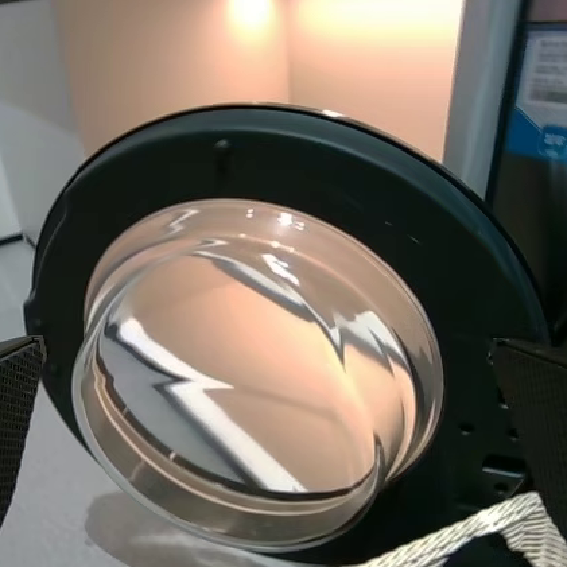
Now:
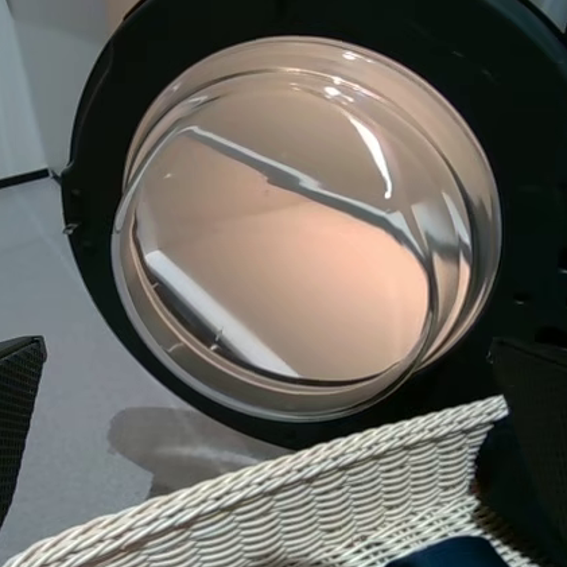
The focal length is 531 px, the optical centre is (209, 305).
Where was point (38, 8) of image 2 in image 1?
[6, 89]
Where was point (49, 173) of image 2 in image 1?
[23, 237]
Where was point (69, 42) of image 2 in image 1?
[37, 123]
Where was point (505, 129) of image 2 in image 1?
[437, 287]
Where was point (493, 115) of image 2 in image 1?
[425, 274]
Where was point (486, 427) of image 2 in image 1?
[440, 561]
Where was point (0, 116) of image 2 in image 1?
out of view
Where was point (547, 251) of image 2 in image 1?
[486, 389]
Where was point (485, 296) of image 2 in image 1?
[433, 427]
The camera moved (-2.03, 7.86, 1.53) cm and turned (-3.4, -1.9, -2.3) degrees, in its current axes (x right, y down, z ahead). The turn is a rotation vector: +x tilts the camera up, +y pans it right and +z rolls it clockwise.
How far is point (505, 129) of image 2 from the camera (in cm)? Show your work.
Same point in image 1: (437, 287)
Lens distortion: small
With the camera's turn undone = (437, 287) rotated by (3.4, 1.9, 2.3) degrees = (460, 265)
Disparity in y = 265 - 129 = 136 px
Pixels from centre = 265 - 305 = -40 px
Depth = (focal length * move down - pixels from centre * move ahead) / disparity = (531 * 7.86 - (-40) * 1.53) / 136 = (4173.66 - (-61.2)) / 136 = 4234.86 / 136 = 31.1 cm
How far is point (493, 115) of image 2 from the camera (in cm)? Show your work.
Same point in image 1: (425, 274)
Lens distortion: small
With the camera's turn undone = (425, 274) rotated by (3.4, 1.9, 2.3) degrees = (449, 251)
Disparity in y = 251 - 115 = 136 px
Pixels from centre = 251 - 305 = -54 px
Depth = (focal length * move down - pixels from centre * move ahead) / disparity = (531 * 7.86 - (-54) * 1.53) / 136 = (4173.66 - (-82.62)) / 136 = 4256.28 / 136 = 31.3 cm
